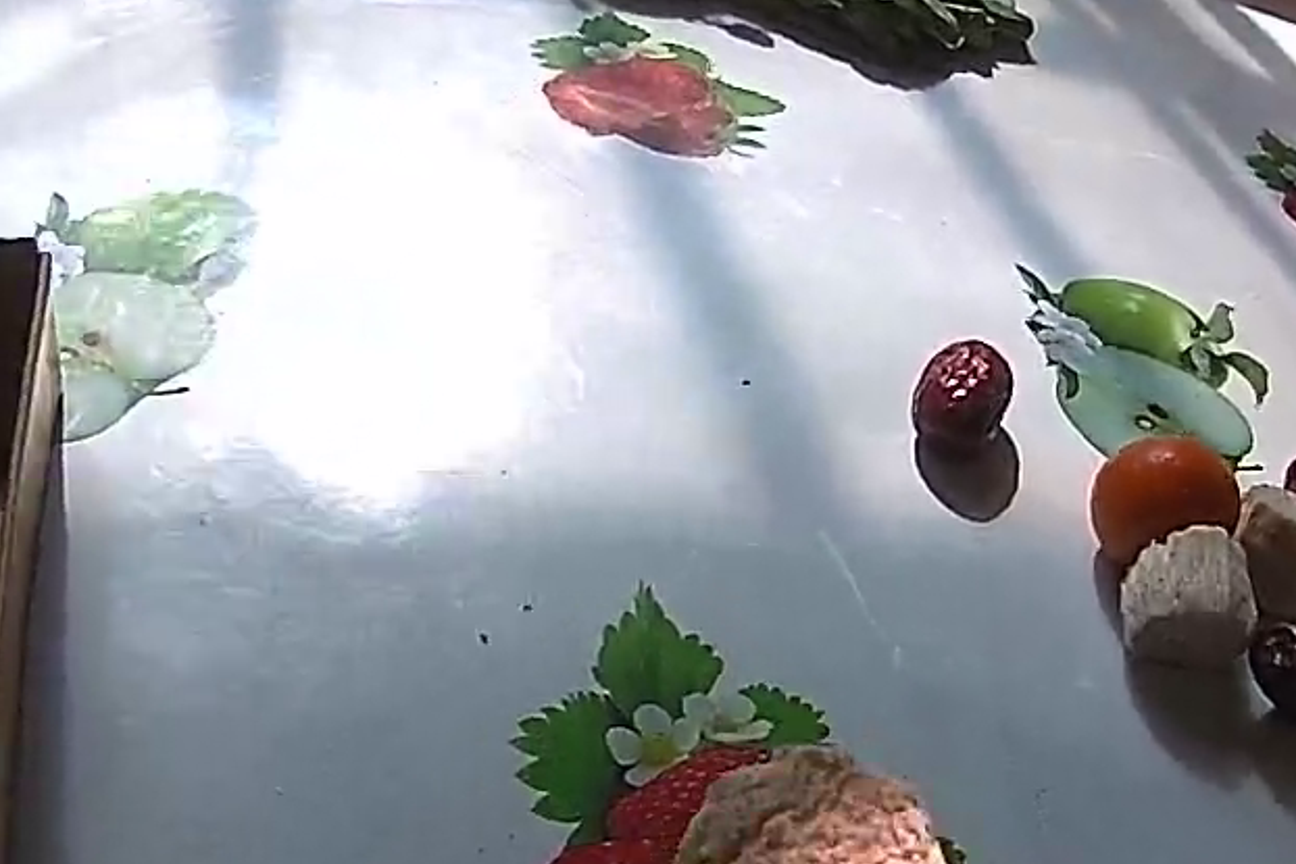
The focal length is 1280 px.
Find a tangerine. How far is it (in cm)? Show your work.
Pixel: (1157, 490)
Edges: (1091, 518), (1230, 466)
Size in pixels = sqrt((1230 - 1091)**2 + (518 - 466)**2) = 148 px
Physical size ~ 3.3 cm
Distance = focal length * physical size / size in pixels = 1280 * 3.3 / 148 = 28.5 cm
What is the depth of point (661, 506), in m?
0.260
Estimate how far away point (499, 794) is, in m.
0.211
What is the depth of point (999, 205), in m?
0.371
